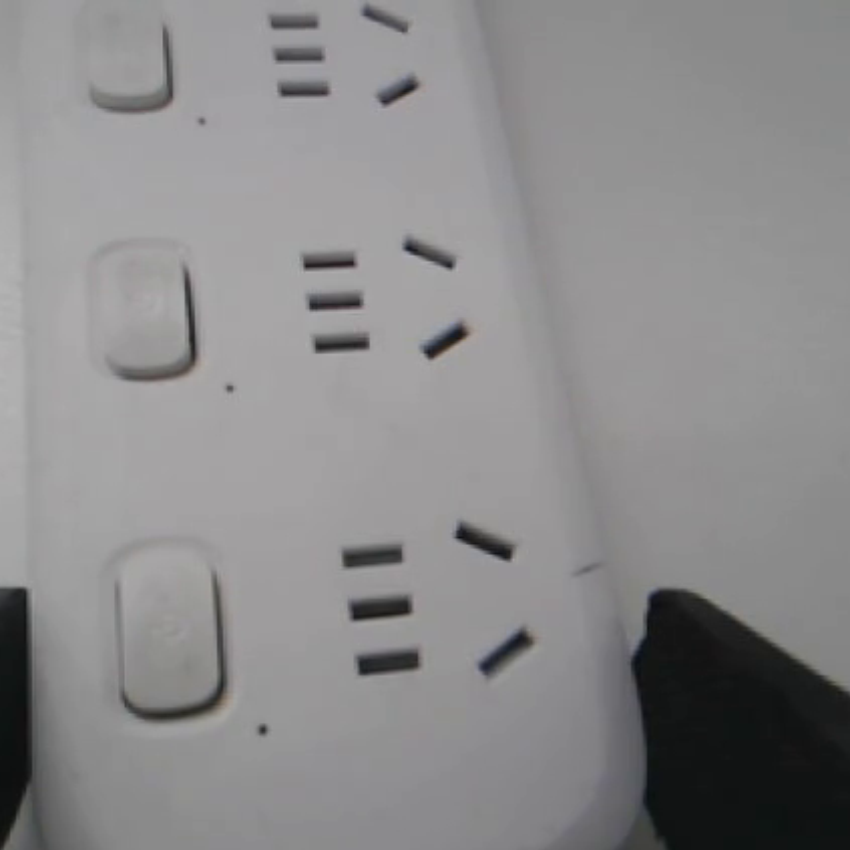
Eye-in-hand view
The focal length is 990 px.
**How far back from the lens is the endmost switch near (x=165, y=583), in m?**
0.115 meters, roughly.

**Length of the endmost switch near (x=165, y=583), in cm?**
close to 1.9 centimeters

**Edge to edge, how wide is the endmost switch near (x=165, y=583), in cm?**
My estimate is 1.2 centimeters.

